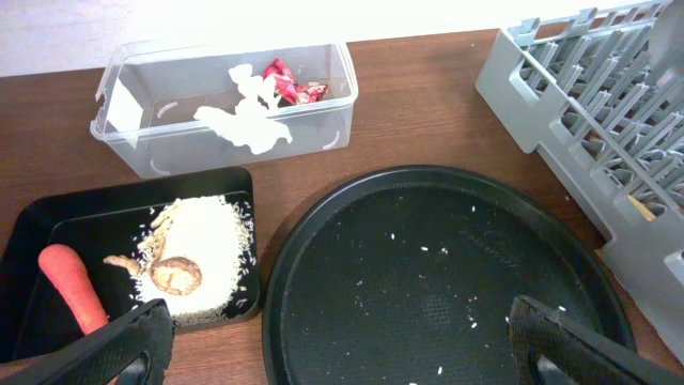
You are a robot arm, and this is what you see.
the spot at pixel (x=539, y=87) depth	47.2 centimetres.
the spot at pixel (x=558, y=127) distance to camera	43.0 centimetres.
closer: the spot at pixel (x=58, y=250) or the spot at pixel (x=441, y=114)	The spot at pixel (x=58, y=250).
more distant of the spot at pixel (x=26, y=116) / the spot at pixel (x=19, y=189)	The spot at pixel (x=26, y=116).
